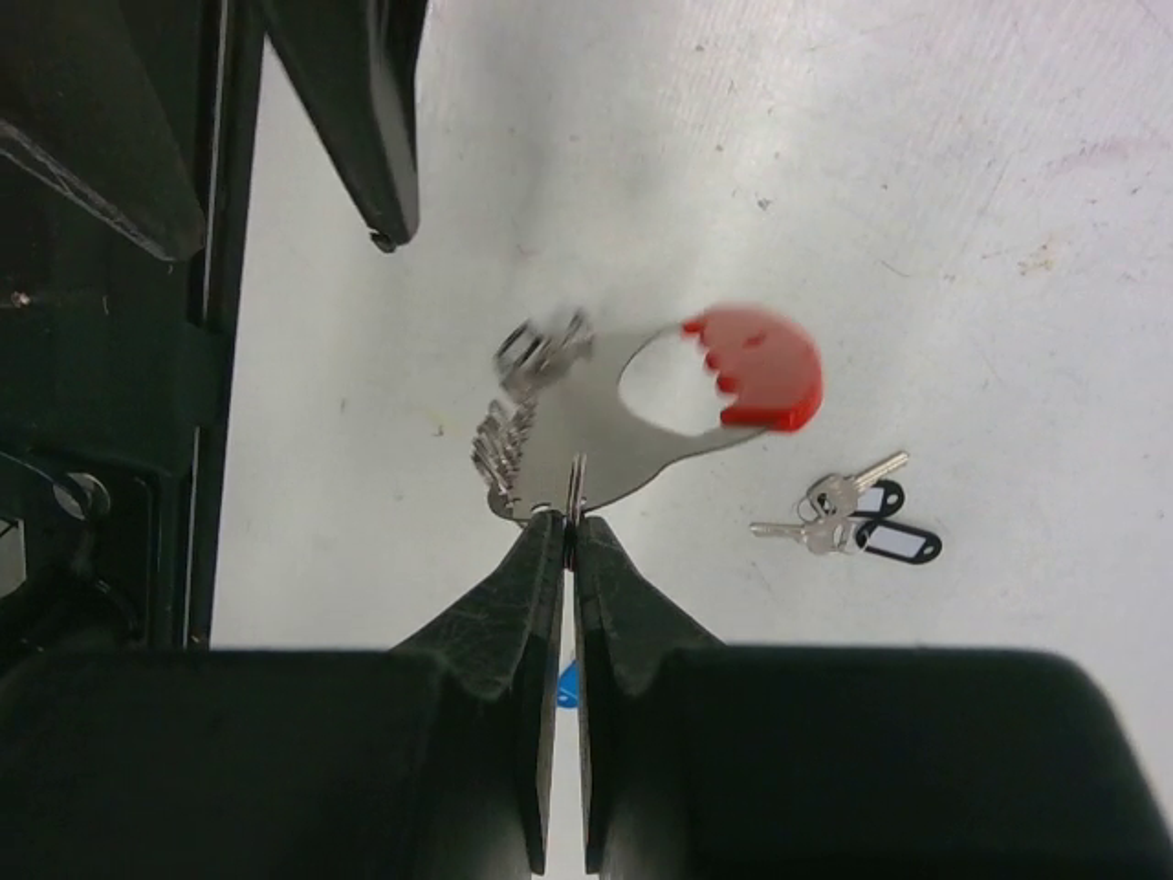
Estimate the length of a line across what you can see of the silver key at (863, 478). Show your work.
True size ≈ 5.3 cm
Endpoints: (816, 510), (905, 451)
Apparent size = √((905 − 816)² + (510 − 451)²) = 107 px
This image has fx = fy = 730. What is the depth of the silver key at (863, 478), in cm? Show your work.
Distance from the camera = focal length × true size / apparent size = 730 × 5.3 / 107 = 36.2 cm
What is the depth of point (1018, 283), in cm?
32.9
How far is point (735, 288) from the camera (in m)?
0.335
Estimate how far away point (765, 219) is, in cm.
32.1
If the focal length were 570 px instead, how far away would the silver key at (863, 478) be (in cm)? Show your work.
Distance from the camera = focal length × true size / apparent size = 570 × 5.3 / 107 = 28.2 cm
